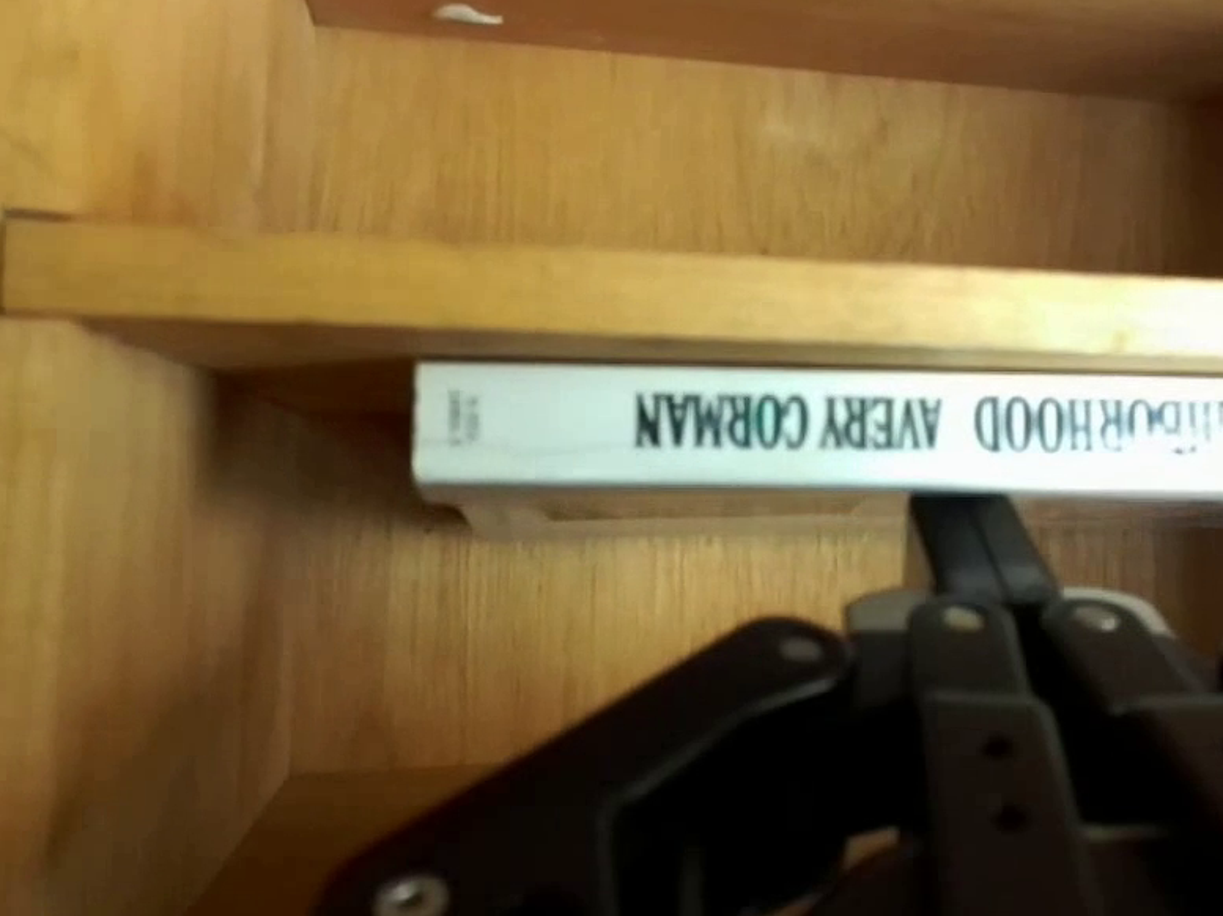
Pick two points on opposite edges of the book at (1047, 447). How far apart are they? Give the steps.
True span ≈ 1.5 cm
Endpoints: (1047, 496), (1049, 373)
Apparent span = √((1049 − 1047)² + (496 − 373)²) = 123 px
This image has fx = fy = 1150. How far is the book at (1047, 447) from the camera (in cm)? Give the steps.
Distance from the camera = focal length × true span ÷ apparent span = 1150 × 1.5 ÷ 123 = 14.0 cm
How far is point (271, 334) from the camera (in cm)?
12.3
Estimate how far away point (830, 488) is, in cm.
14.1
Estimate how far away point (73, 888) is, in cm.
11.7
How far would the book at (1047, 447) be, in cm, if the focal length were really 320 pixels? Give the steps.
Distance from the camera = focal length × true span ÷ apparent span = 320 × 1.5 ÷ 123 = 3.9 cm
